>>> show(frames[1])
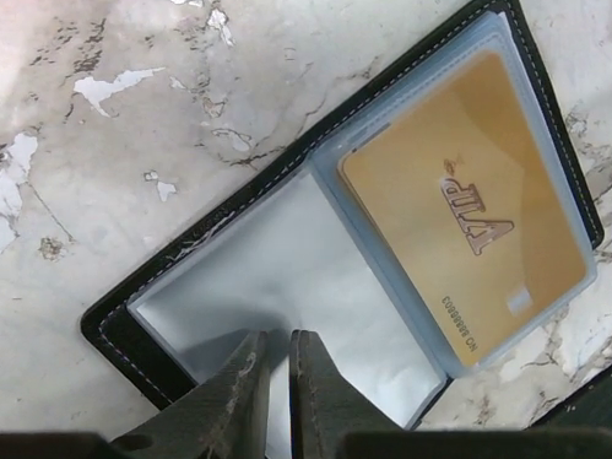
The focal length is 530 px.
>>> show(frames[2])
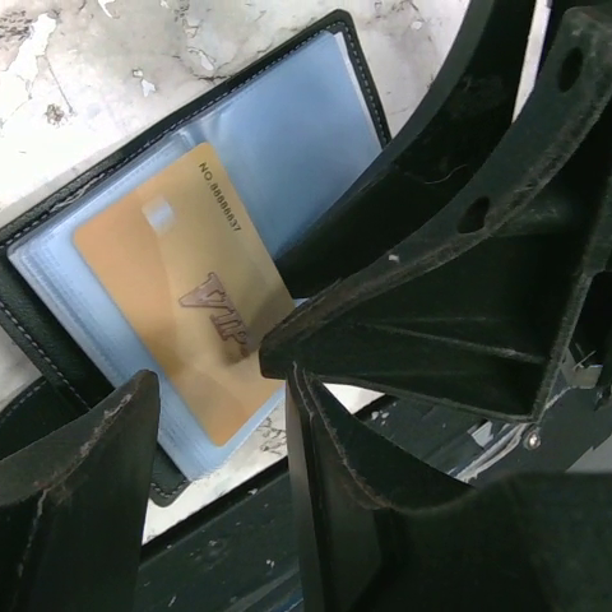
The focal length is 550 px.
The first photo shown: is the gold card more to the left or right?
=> Right
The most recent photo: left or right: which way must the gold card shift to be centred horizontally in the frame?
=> Right
